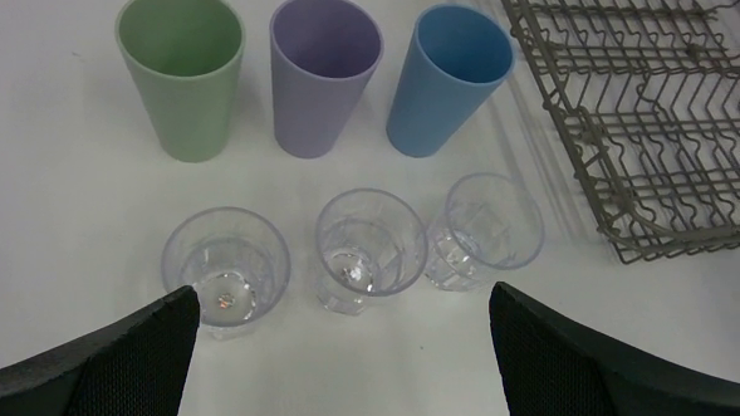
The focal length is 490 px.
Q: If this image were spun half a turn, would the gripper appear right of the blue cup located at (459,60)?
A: Yes
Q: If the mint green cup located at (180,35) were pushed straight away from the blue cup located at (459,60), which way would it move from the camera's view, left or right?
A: Left
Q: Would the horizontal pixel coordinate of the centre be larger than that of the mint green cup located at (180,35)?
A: Yes
